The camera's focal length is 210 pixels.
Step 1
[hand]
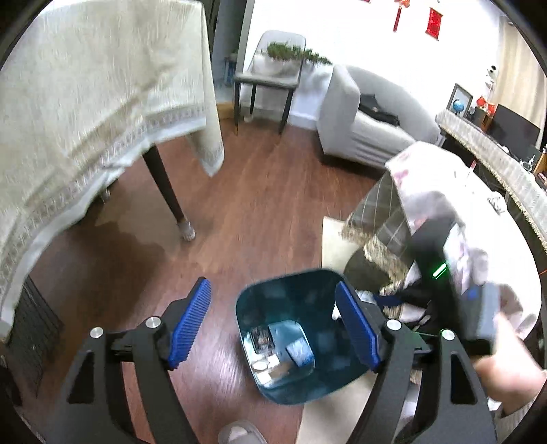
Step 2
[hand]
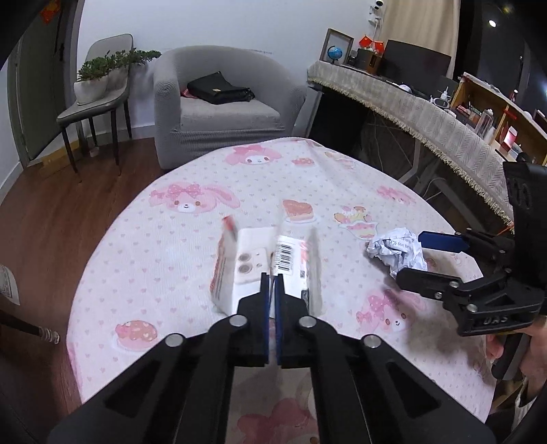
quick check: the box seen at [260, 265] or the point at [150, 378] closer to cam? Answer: the point at [150, 378]
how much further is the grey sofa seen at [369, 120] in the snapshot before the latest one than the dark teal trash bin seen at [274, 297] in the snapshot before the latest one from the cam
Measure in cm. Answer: around 58.6 centimetres
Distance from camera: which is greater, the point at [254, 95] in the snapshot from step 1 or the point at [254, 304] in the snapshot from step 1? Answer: the point at [254, 95] in the snapshot from step 1
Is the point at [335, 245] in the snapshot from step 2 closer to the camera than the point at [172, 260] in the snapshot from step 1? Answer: yes
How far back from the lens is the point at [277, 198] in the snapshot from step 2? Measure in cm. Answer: around 20.7 centimetres
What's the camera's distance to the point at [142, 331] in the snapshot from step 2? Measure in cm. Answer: around 9.9 centimetres
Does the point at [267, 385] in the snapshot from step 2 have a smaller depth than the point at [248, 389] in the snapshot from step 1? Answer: yes
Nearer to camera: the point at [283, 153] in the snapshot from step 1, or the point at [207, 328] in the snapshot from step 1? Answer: the point at [207, 328] in the snapshot from step 1
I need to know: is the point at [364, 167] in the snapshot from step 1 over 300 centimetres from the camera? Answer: no
